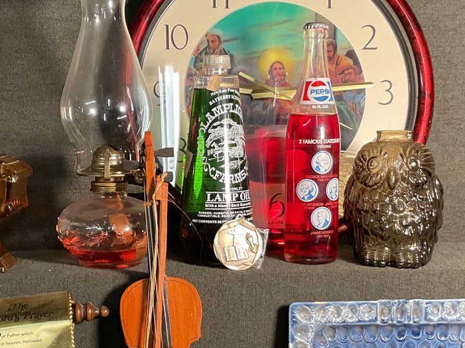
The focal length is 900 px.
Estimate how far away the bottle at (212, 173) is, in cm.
111.4
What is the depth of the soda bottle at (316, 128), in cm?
109.4
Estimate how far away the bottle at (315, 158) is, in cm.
109.4
